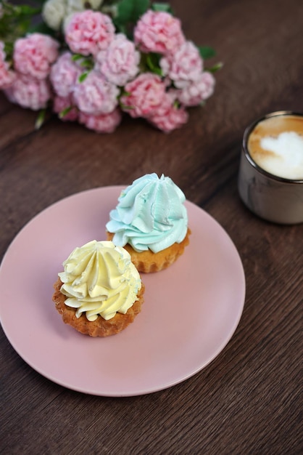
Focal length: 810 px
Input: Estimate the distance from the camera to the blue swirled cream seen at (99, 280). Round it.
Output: The distance from the camera to the blue swirled cream seen at (99, 280) is 61 centimetres.
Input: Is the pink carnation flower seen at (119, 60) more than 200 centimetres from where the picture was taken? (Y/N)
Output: N.
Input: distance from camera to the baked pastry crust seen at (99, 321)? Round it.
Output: From the viewpoint of this photo, the baked pastry crust seen at (99, 321) is 63 centimetres away.
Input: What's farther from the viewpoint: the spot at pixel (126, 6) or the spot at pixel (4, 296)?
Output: Checking the spot at pixel (126, 6) against the spot at pixel (4, 296), the farther from the camera turns out to be the spot at pixel (126, 6).
